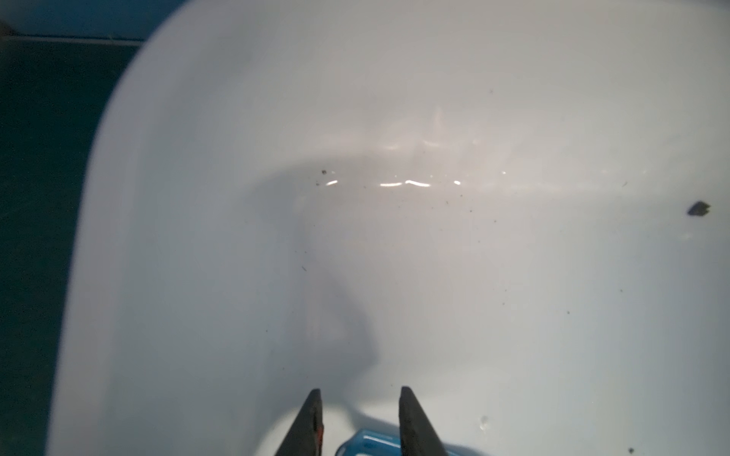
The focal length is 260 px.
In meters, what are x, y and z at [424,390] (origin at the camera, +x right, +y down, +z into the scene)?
(0.027, 0.059, 0.109)

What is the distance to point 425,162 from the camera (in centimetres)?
10.6

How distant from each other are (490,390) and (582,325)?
0.05 metres

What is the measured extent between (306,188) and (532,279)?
0.11 meters

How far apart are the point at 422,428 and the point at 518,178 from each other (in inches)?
3.95

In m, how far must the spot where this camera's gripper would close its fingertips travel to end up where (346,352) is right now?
0.01

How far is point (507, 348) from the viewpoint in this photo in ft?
0.37

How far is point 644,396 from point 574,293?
0.06 m

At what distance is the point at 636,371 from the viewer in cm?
11.6

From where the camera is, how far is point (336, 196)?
10.5cm

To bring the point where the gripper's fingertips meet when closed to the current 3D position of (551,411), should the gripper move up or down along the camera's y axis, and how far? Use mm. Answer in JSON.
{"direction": "down", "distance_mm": 19}

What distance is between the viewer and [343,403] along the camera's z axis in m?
0.11

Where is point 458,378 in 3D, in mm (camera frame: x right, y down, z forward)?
(42, 55, 110)

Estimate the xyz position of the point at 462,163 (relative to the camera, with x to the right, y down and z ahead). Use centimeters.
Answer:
(4.2, -3.1, 10.7)

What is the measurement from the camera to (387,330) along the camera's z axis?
109 mm

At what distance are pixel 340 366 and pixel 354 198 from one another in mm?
65

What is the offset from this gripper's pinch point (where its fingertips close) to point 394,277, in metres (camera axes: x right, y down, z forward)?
(0.014, -0.036, 0.014)

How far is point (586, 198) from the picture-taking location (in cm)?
11.7

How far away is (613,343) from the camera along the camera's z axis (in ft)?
0.38

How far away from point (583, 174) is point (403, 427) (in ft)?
0.40

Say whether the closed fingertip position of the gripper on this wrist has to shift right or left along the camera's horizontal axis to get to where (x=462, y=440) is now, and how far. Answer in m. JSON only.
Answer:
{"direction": "right", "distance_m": 0.043}

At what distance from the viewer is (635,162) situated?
0.354 ft
